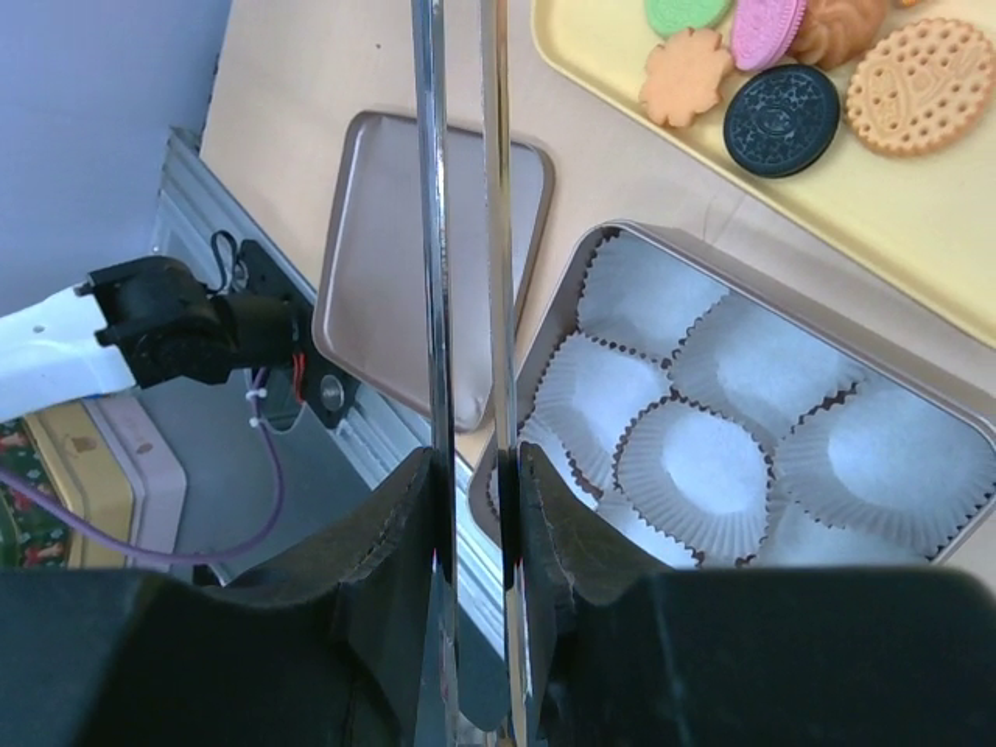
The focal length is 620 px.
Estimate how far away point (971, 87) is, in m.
0.222
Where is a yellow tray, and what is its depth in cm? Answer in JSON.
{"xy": [914, 218], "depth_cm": 24.5}
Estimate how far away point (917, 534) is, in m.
0.231
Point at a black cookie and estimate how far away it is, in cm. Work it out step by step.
Position in the image: (783, 117)
Edge pixels: (746, 84), (819, 157)
Apparent size = sqrt((819 - 746)^2 + (157 - 84)^2) = 103 px
Physical size: about 4.6 cm
Depth = focal length * physical size / apparent size = 620 * 4.6 / 103 = 27.7 cm
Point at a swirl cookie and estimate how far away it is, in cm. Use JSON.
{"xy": [838, 30], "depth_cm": 23.7}
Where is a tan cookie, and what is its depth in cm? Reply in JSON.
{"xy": [690, 66], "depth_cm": 28.2}
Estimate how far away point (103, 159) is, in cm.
62.4
